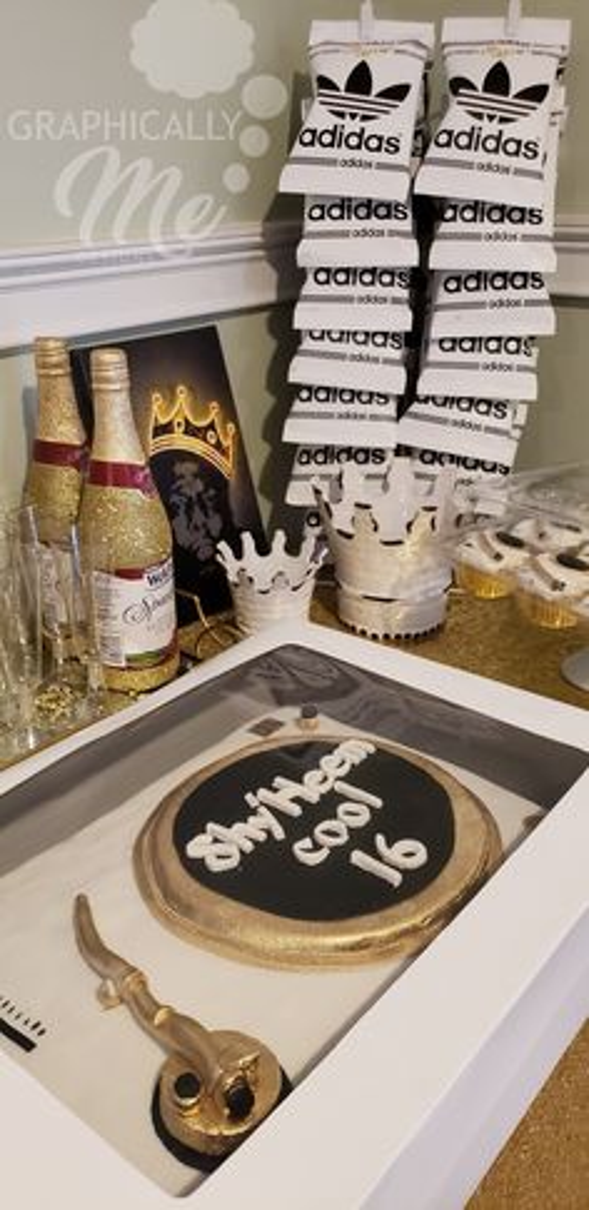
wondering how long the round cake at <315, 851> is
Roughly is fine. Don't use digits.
Twenty-six centimetres.

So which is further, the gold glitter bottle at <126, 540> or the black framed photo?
The black framed photo.

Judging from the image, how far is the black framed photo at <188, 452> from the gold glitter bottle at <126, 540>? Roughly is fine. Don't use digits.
Twenty-one centimetres.

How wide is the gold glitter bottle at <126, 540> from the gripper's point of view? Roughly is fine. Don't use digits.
Eight centimetres.

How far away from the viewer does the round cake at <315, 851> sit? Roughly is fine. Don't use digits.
Ninety-nine centimetres.

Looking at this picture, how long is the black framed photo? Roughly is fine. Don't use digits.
Twenty-eight centimetres.

